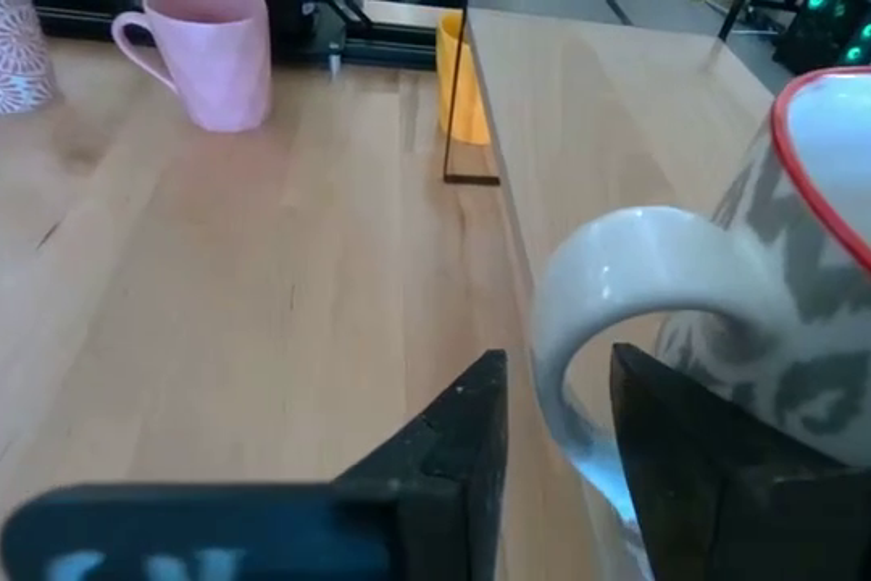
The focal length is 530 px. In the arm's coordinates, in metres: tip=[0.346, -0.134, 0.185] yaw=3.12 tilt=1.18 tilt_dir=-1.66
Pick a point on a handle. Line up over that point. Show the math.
Handle: at (562, 425)
Going straight down, the gripper lands at: (550, 381)
Offset right in the image ≈ 0.001 m
Offset up in the image ≈ -0.012 m
Image right, in the arm's axes = (cos(yaw), sin(yaw)) = (cos(3.12), sin(3.12)) = (-1.000, 0.022)
Image up, in the arm's axes = (-sin(yaw), cos(yaw)) = (-0.022, -1.000)
Move = offset right · image right + offset up · image up = 0.001 · (-1.000, 0.022) + (-0.012) · (-0.022, -1.000) = (-0.001, 0.012) m
New position = tip + move = (0.346, -0.134) + (-0.001, 0.012) = (0.345, -0.122) m
Distance to move = √((-0.001)² + 0.012²) = 0.012 m
Lined up before the move (within 0.02 m)? 0.012 < 0.02, so yes
